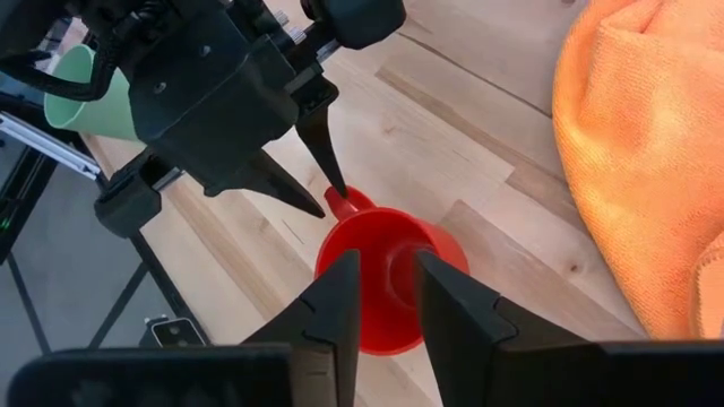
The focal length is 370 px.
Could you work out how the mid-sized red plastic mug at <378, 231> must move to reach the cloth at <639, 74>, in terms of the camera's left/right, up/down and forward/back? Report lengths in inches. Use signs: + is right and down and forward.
(+5.7, -3.6, -1.9)
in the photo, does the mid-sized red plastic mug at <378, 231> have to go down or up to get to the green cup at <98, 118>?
up
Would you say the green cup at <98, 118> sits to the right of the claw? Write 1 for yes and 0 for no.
0
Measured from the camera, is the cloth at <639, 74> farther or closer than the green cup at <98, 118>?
closer
